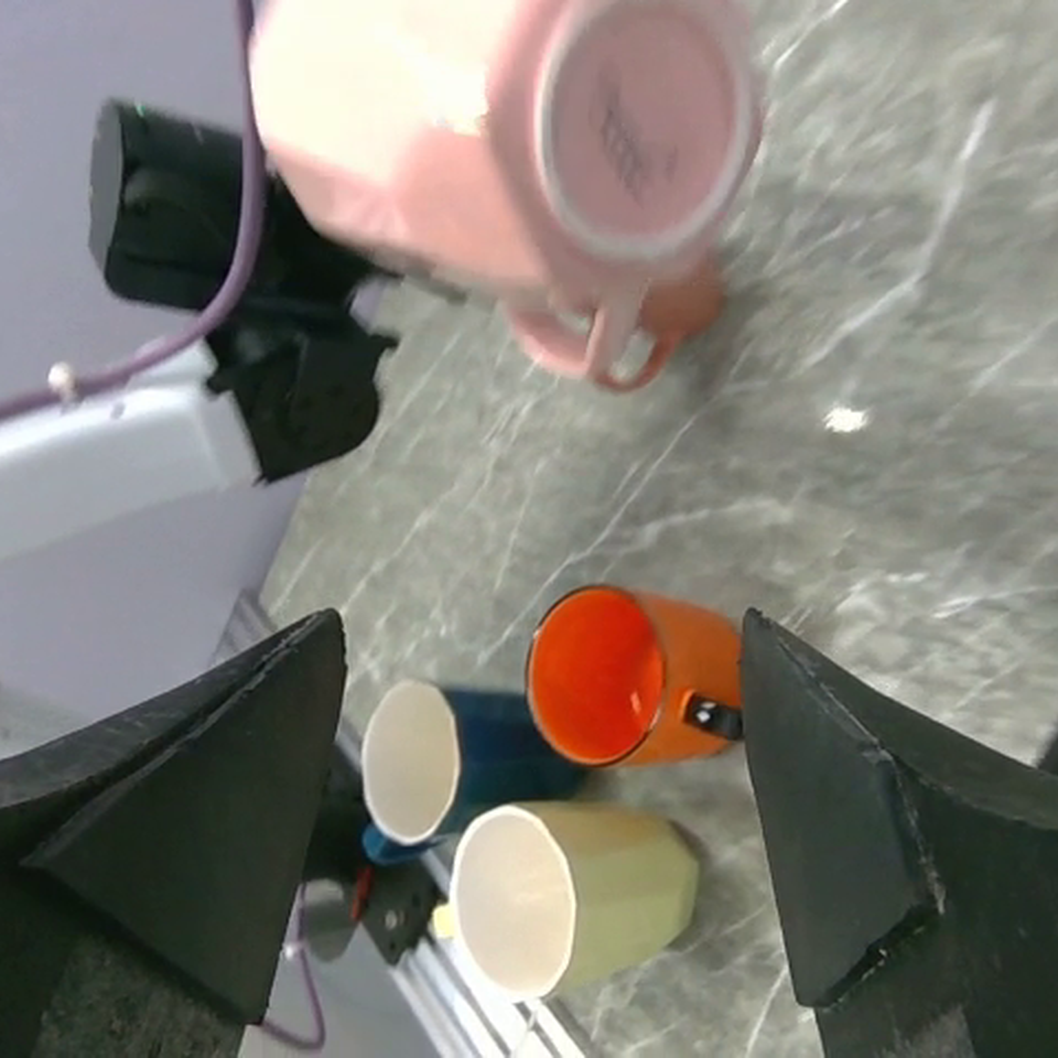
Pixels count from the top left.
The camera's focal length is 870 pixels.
Query: Could you tell me how long the yellow cup at (607, 871) is in the real world?
Result: Around 12.1 centimeters.
Query: For my lab report, what is the width of the yellow cup at (607, 871)?
Result: Around 7.8 centimeters.
Query: Is the pink cup at (547, 155) nearer to the camera than the yellow cup at (607, 871), or the other way round?
Result: The pink cup.
